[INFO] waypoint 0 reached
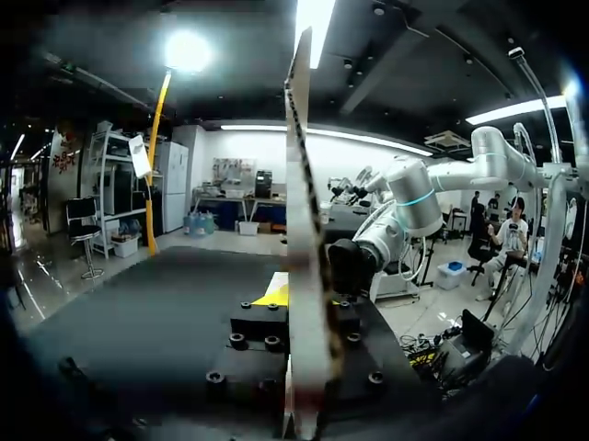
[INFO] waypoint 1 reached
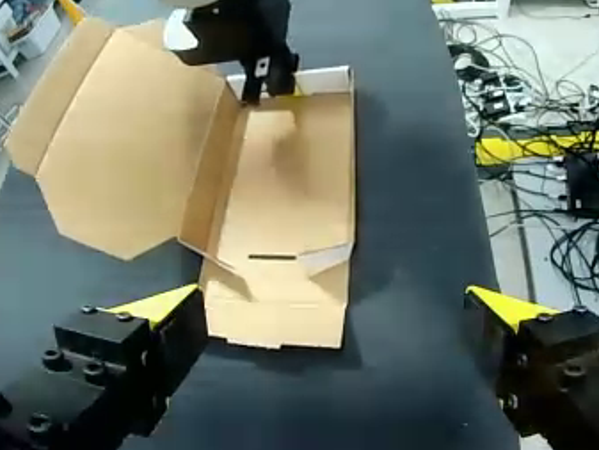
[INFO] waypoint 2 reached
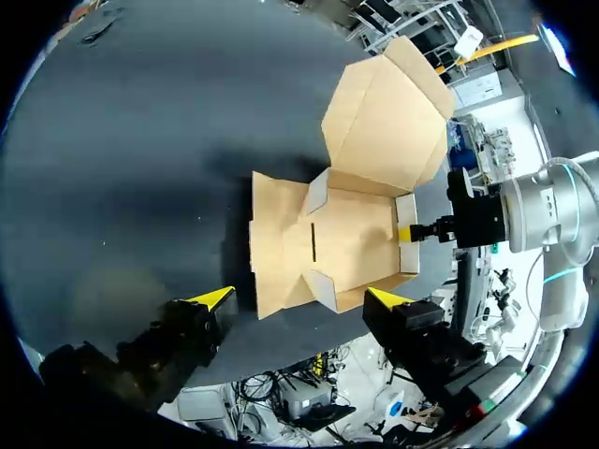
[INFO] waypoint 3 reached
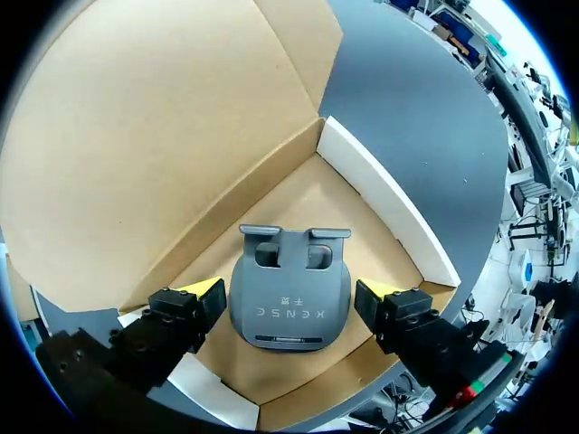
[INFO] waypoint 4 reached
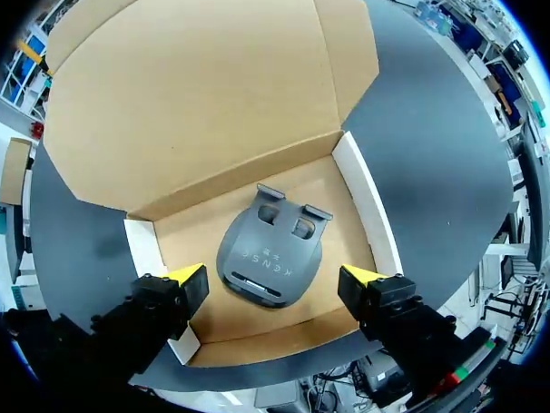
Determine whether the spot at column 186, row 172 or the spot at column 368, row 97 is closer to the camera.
spot at column 186, row 172
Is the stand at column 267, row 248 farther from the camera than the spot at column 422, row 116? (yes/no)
no
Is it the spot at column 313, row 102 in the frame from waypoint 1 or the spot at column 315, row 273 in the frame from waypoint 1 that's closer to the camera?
spot at column 315, row 273 in the frame from waypoint 1
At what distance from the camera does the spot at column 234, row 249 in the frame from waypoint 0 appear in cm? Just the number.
305
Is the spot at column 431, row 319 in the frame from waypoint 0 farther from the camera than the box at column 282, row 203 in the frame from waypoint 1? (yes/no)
yes
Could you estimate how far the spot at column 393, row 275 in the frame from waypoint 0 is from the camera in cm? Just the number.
157
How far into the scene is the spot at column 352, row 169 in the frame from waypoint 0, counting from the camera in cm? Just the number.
496
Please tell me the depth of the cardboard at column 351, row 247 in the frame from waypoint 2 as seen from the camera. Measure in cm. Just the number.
25
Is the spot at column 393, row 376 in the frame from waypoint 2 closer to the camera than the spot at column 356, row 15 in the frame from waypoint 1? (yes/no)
no
